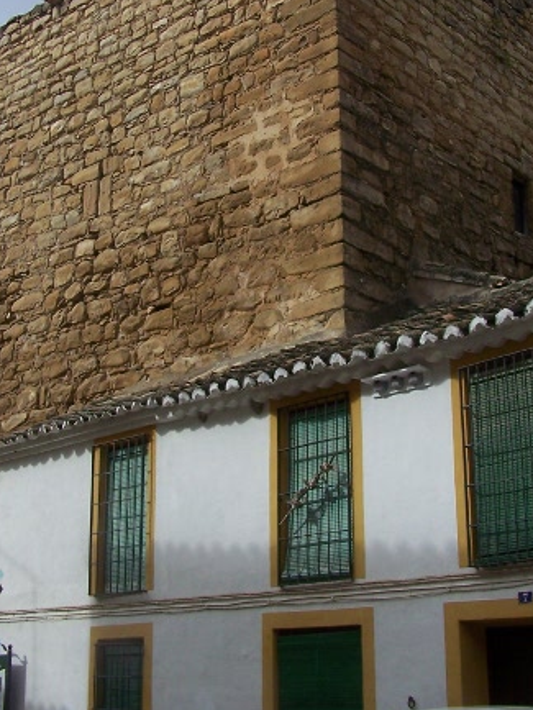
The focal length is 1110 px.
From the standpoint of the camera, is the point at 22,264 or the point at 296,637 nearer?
the point at 296,637

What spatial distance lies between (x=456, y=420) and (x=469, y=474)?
366 mm

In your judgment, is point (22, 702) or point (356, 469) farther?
point (22, 702)

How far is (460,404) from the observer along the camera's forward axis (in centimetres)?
729

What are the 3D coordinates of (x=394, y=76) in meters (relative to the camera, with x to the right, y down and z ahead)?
(1.27, -2.77, 11.02)

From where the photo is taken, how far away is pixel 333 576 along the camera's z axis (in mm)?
7716

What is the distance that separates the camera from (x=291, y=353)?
8.59m

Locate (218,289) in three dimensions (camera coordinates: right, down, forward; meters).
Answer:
(-0.46, -0.64, 10.80)

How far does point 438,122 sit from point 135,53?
3.52m

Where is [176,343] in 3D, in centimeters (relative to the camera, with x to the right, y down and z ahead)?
(-90, -11, 1102)

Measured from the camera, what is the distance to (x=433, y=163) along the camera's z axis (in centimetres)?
1118

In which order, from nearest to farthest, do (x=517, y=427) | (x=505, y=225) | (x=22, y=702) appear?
(x=517, y=427), (x=22, y=702), (x=505, y=225)

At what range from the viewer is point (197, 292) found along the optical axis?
1099 cm

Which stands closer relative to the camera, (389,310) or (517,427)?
(517,427)

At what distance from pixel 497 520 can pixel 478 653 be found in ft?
2.83

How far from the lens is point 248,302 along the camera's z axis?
10.5 m

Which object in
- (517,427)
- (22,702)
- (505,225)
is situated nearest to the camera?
(517,427)

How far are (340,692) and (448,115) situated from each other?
254 inches

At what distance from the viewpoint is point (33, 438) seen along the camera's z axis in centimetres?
1022

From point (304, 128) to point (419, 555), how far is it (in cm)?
472

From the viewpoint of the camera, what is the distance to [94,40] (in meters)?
13.0

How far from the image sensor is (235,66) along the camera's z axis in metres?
11.3

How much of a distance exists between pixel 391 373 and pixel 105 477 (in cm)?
325
